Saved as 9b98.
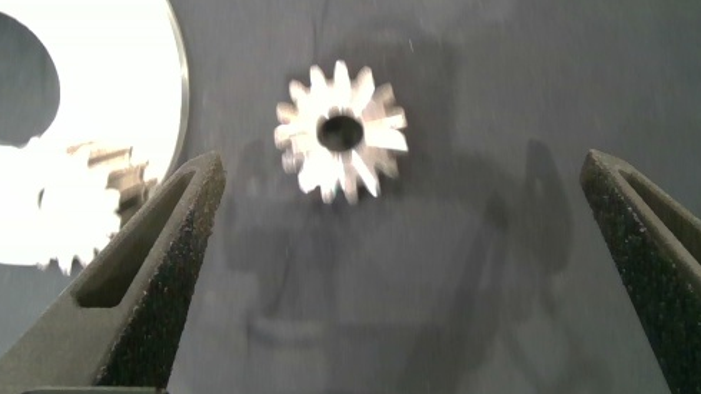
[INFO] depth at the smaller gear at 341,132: 0.149 meters
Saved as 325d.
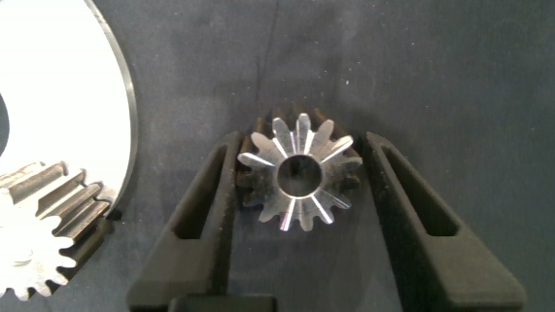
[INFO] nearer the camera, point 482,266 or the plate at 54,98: Point 482,266
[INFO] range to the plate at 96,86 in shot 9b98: 0.163 meters
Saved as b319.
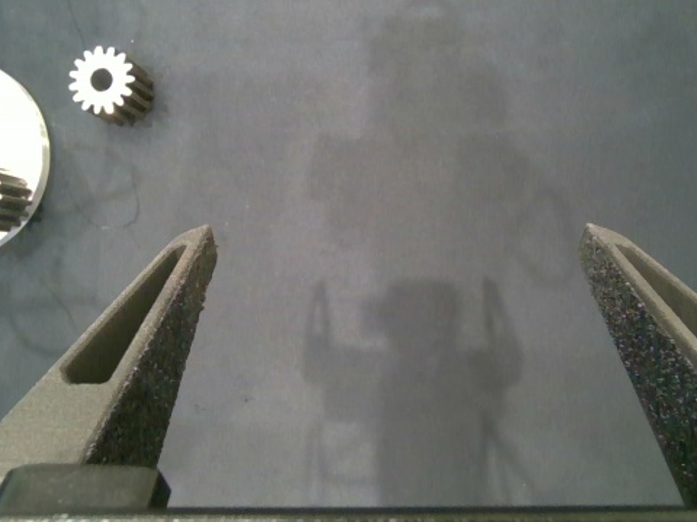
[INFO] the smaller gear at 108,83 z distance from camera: 0.299 meters
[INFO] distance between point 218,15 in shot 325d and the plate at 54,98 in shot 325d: 0.065 meters
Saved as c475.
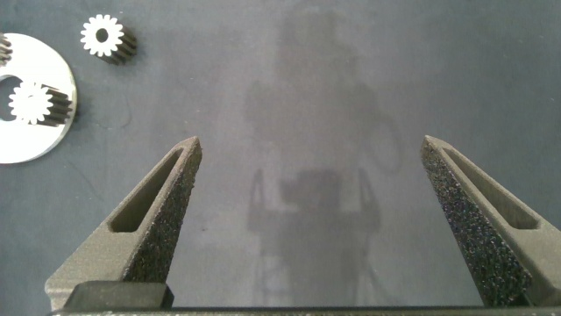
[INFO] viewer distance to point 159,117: 0.300 meters
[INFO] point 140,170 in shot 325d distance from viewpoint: 0.129 meters
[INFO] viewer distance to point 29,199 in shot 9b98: 0.148 meters
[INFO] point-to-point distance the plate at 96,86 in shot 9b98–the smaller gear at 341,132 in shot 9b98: 0.089 meters
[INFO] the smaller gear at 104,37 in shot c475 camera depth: 0.286 meters
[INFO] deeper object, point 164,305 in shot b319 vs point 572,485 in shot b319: Point 572,485 in shot b319
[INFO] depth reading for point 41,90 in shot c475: 0.272 meters
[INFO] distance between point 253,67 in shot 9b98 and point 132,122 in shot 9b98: 0.047 meters
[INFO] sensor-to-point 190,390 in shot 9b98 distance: 0.203 meters
